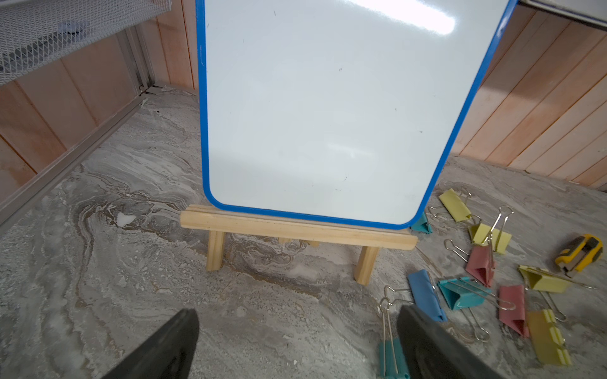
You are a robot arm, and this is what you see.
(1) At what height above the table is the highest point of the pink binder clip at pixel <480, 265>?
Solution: 1.7cm
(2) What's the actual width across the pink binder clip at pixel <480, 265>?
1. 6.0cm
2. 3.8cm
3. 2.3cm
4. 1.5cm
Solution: 2
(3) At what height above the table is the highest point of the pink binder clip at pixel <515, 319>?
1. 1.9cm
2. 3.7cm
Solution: 1
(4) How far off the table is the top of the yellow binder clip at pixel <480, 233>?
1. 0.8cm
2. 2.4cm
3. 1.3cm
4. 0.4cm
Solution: 2
